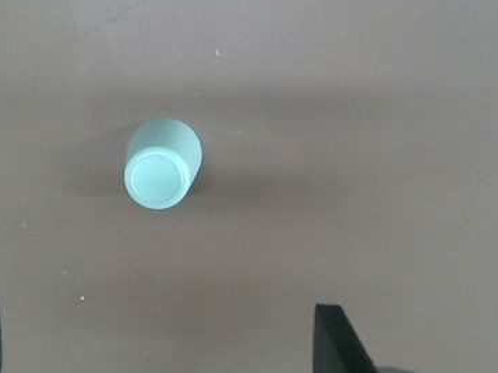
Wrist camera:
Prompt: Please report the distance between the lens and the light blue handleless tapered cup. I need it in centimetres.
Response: 44.7 cm

